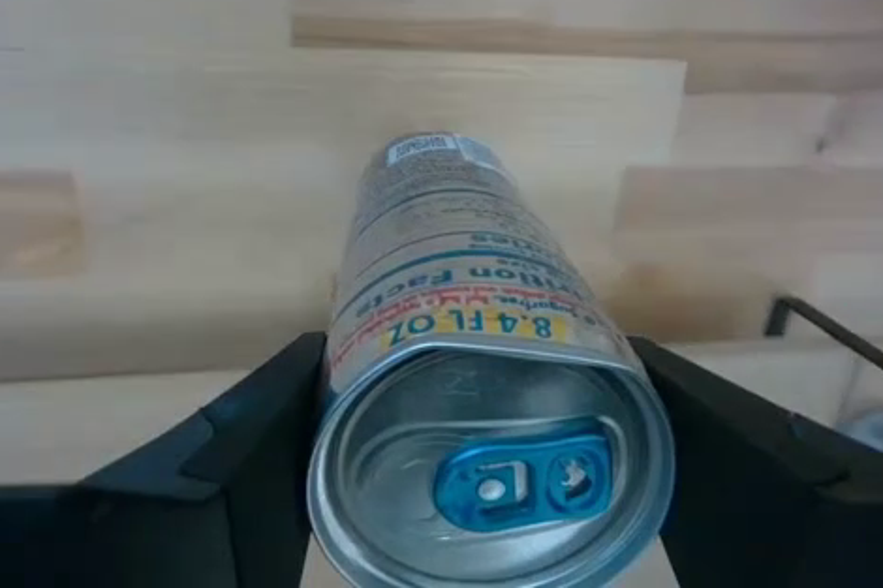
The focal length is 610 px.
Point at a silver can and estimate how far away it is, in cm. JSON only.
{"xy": [493, 476], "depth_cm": 8.2}
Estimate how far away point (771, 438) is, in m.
0.068
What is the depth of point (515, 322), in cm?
7.8
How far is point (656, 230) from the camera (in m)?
0.274
